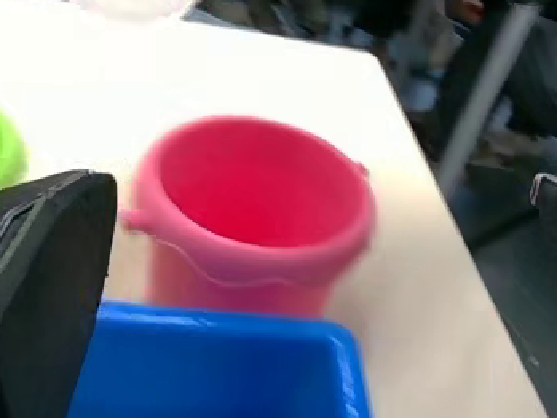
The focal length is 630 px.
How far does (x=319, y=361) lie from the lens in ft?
0.80

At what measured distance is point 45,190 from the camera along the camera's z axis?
0.08 meters

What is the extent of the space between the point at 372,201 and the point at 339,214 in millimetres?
27

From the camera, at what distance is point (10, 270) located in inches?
2.56

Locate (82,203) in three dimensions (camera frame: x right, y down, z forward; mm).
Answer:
(-26, -1, 83)

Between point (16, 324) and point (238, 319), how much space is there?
179 millimetres

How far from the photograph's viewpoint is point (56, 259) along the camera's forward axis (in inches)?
2.91

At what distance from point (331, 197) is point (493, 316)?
14.8 cm

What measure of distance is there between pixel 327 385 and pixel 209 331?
0.05m

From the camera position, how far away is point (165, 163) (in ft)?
1.01

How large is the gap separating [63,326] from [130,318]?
6.27 inches

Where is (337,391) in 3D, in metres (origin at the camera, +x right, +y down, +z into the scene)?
(0.021, 0.065, 0.229)

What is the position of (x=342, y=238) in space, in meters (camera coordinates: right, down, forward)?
(0.028, 0.012, 0.277)

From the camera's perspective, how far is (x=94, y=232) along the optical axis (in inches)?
3.56

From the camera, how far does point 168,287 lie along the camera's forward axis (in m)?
0.28

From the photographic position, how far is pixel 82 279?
8.4cm

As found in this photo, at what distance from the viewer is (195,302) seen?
27.5cm
